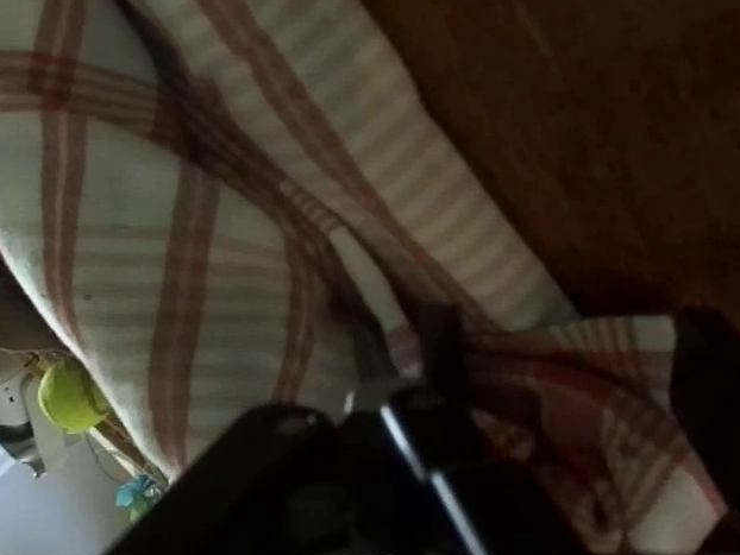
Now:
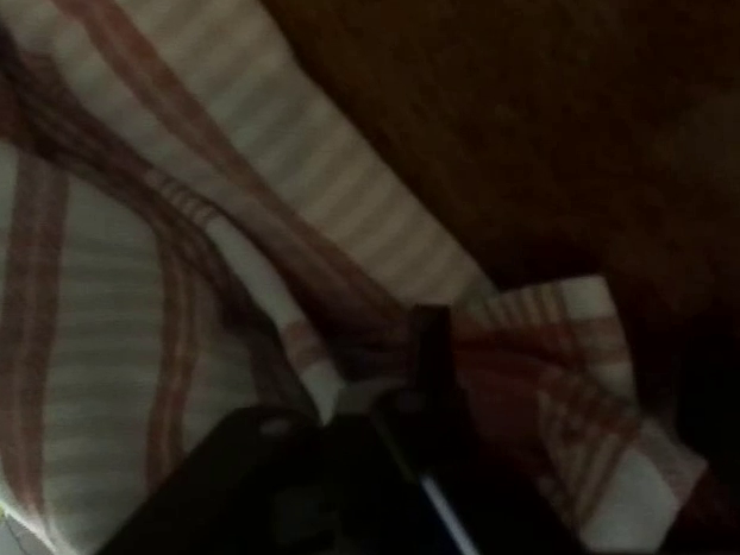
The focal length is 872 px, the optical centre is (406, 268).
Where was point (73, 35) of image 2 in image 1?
[238, 71]
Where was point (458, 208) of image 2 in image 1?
[550, 240]
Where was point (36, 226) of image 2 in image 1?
[191, 226]
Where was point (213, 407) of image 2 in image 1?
[321, 390]
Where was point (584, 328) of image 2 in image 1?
[649, 359]
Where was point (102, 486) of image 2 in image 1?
hidden
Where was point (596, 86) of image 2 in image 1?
[683, 165]
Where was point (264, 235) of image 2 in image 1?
[379, 247]
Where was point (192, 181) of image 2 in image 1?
[321, 195]
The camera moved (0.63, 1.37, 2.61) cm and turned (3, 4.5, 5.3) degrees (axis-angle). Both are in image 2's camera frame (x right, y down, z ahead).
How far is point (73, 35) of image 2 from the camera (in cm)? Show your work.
Same point in image 1: (238, 71)
Lens distortion: small
Corrected for the turn = (238, 71) rotated by (-3, -4.5, -5.3) degrees = (152, 135)
Parallax in y = 135 - 35 = 100 px
Pixels from centre = 135 - 268 = -133 px
Depth = (focal length · move down - pixels from centre · move ahead) / parallax = (872 · 1.37 - (-133) · 2.61) / 100 = (1194.64 - (-347.13)) / 100 = 1541.77 / 100 = 15.4 cm
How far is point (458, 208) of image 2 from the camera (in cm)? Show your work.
Same point in image 1: (550, 240)
Lens distortion: small
Corrected for the turn = (550, 240) rotated by (-3, -4.5, -5.3) degrees = (479, 276)
Parallax in y = 276 - 208 = 68 px
Pixels from centre = 276 - 268 = 8 px
Depth = (focal length · move down - pixels from centre · move ahead) / parallax = (872 · 1.37 - 8 · 2.61) / 68 = (1194.64 - 20.88) / 68 = 1173.76 / 68 = 17.3 cm
